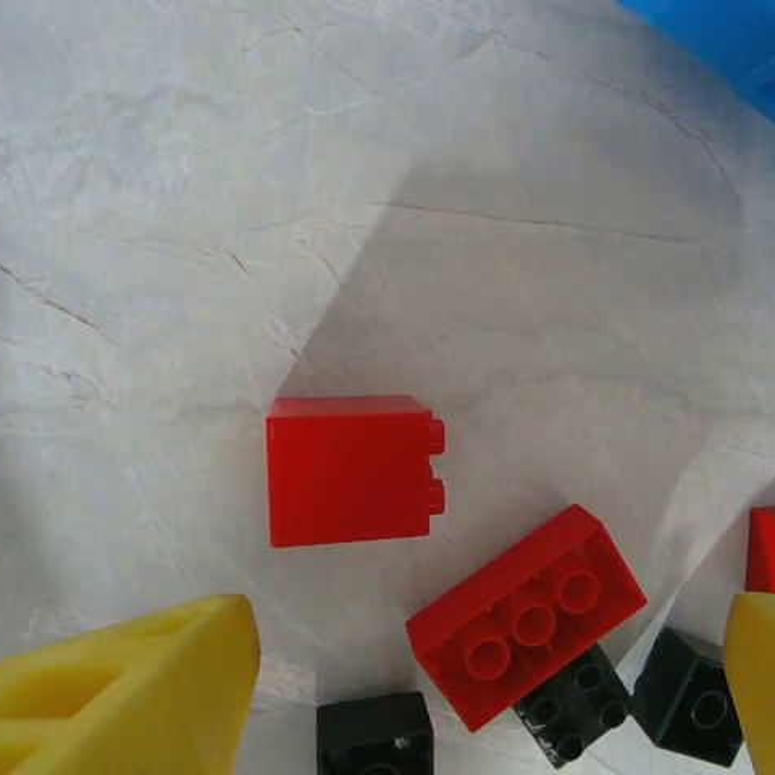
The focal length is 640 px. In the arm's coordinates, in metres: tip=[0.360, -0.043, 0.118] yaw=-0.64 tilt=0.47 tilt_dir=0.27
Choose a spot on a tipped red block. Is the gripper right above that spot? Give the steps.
Tipped red block: pixel (352, 470)
Where the gripper would land: (408, 509)
Gap right in the image ≈ -0.013 m
Gap up in the image ≈ 0.010 m
Image right, in the arm's axes = (cos(yaw), sin(yaw)) = (cos(-0.64), sin(-0.64)) = (0.802, -0.597)
Image up, in the arm's axes = (-sin(yaw), cos(yaw)) = (0.597, 0.802)
Move = gap right · image right + gap up · image up = -0.013 · (0.802, -0.597) + 0.010 · (0.597, 0.802) = (-0.004, 0.016) m
New position = tip + move = (0.360, -0.043) + (-0.004, 0.016) = (0.356, -0.027) m
Length of the move = √((-0.004)² + 0.016²) = 0.016 m
Lined up (within 0.02 m)? 0.016 < 0.02, so yes
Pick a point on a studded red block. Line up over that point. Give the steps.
Studded red block: pixel (527, 614)
Where the gripper would land: (408, 509)
Gap right in the image ≈ 0.036 m
Gap up in the image ≈ -0.039 m
Image right, in the arm's axes = (cos(yaw), sin(yaw)) = (cos(-0.64), sin(-0.64)) = (0.802, -0.597)
Image up, in the arm's axes = (-sin(yaw), cos(yaw)) = (0.597, 0.802)
Move = gap right · image right + gap up · image up = 0.036 · (0.802, -0.597) + (-0.039) · (0.597, 0.802) = (0.006, -0.053) m
New position = tip + move = (0.360, -0.043) + (0.006, -0.053) = (0.366, -0.096) m
Length of the move = √(0.006² + (-0.053)²) = 0.053 m
Lined up before the move (within 0.02 m)? 0.053 ≥ 0.02, so no
